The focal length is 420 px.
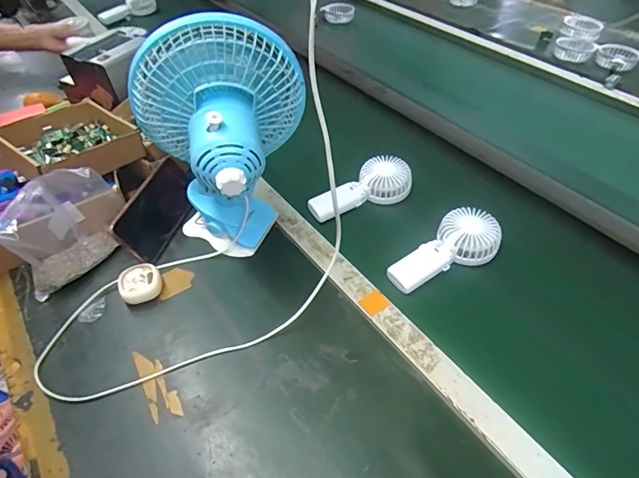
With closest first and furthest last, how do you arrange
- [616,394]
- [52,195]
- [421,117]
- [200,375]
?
[200,375], [52,195], [616,394], [421,117]

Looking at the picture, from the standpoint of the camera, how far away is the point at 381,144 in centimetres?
102.2

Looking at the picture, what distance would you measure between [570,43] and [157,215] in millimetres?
1016

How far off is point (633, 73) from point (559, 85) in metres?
0.170

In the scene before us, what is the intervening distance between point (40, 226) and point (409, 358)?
525 mm

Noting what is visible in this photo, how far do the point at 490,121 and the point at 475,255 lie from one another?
663 mm

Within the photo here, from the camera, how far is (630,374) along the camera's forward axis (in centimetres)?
69.0

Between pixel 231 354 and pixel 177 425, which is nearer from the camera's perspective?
pixel 177 425

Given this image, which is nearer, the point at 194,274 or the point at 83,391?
the point at 83,391

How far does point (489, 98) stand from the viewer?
1.103 meters

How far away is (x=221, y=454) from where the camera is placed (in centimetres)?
44.5

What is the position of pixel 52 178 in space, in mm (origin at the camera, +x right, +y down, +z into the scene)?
(-346, -78, 544)

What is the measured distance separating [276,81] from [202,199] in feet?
0.693

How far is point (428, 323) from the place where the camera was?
79.3cm

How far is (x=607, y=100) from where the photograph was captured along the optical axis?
3.005 ft

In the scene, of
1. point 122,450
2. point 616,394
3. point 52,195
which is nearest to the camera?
point 122,450

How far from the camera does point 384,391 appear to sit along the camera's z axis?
482 millimetres

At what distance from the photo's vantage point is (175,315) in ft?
1.853

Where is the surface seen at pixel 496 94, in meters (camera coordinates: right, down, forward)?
(0.458, -0.376, 1.090)

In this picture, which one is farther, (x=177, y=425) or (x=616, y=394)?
(x=616, y=394)

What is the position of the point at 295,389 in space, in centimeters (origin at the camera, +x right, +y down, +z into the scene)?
(-2.8, 17.5, 48.6)

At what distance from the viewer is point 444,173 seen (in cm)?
94.3

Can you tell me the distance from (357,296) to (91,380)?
1.117 feet
